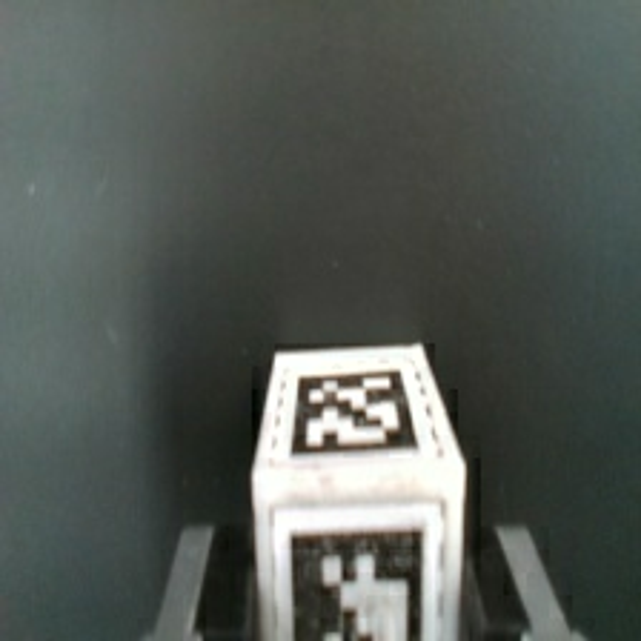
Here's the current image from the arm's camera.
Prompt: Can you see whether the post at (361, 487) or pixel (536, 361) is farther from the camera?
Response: pixel (536, 361)

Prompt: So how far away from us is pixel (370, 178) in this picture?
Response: 88 millimetres

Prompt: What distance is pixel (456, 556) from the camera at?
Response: 63 millimetres

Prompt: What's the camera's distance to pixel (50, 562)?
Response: 103 millimetres

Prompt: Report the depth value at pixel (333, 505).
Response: 64 millimetres

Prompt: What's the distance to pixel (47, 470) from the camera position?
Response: 99 millimetres

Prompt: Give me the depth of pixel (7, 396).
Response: 97 millimetres

